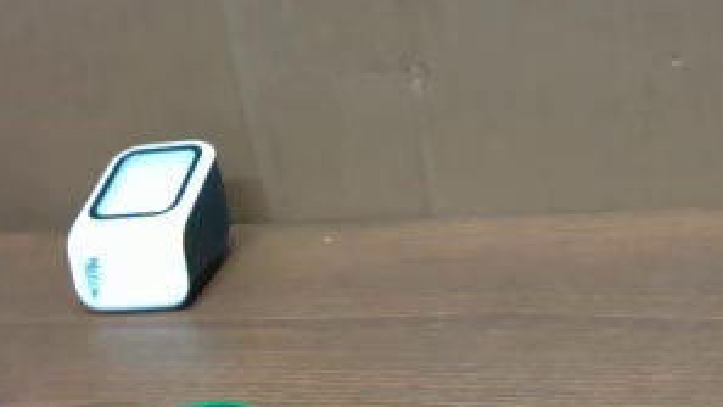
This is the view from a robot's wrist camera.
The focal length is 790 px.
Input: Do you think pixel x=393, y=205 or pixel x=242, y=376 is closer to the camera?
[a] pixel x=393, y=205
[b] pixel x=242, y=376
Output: b
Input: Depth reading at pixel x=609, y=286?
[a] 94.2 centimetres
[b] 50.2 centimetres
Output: b
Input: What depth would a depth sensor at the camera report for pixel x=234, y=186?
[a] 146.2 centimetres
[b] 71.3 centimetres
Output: b
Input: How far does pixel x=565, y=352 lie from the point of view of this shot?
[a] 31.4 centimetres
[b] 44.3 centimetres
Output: b
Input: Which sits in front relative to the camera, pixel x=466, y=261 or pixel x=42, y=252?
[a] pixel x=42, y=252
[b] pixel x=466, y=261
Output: b
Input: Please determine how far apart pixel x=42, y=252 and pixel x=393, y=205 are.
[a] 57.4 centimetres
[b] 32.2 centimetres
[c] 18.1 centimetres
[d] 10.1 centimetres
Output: b
